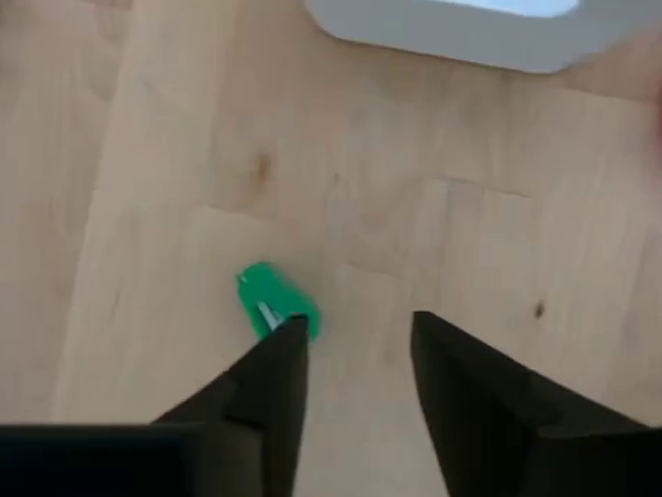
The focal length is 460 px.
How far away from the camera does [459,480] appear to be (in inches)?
3.14

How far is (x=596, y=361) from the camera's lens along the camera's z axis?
0.188 meters

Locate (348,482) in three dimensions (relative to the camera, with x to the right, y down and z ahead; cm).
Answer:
(0.7, 10.0, 19.2)

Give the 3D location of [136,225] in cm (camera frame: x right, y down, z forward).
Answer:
(-8.6, -1.0, 19.6)

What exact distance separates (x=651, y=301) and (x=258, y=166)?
17.1 cm

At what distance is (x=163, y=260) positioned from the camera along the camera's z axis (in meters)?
0.196

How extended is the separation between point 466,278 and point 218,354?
110 mm

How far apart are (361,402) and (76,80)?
0.189m

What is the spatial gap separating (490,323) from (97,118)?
192mm

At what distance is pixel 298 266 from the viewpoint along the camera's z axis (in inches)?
7.60

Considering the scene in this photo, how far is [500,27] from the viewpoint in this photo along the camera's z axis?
15.0 centimetres

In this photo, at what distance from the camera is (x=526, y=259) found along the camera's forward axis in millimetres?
190

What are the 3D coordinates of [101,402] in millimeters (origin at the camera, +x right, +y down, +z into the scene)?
(-102, 68, 196)

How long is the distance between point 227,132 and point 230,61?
0.031 metres

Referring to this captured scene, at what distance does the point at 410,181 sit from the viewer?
0.192 metres

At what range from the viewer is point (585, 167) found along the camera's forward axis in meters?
0.189

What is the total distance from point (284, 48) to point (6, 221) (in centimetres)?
14.7

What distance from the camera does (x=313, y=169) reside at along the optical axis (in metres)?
0.193
